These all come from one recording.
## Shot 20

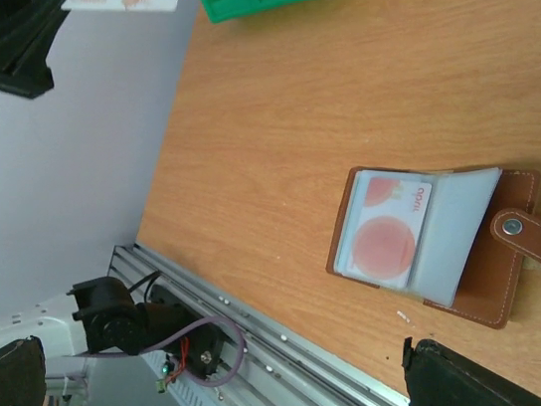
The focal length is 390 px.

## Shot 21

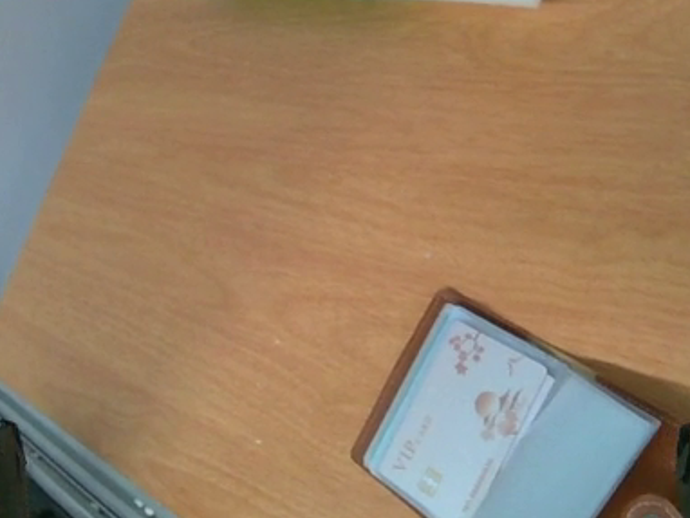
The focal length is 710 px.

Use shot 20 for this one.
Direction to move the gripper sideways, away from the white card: right.
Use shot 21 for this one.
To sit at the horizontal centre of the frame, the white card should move left.
